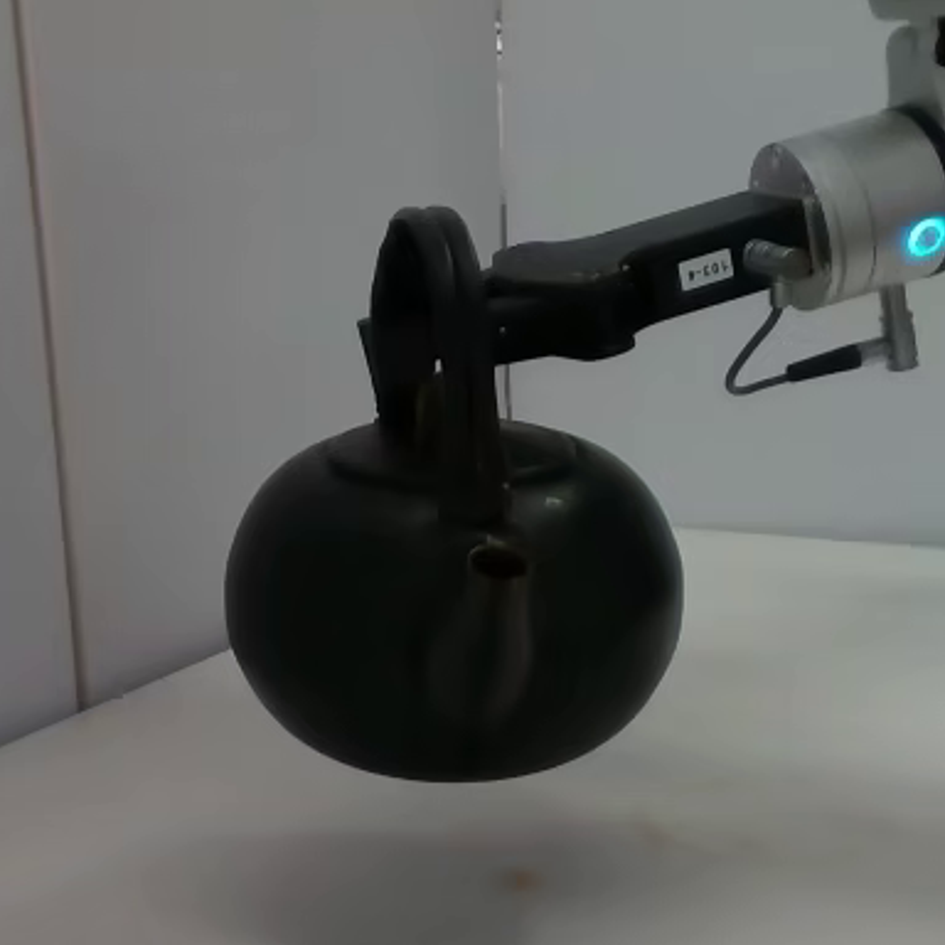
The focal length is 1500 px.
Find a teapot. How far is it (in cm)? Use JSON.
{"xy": [456, 577], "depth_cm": 36.0}
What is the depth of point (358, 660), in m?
0.37
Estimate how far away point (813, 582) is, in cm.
79.6
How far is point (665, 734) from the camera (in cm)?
58.3
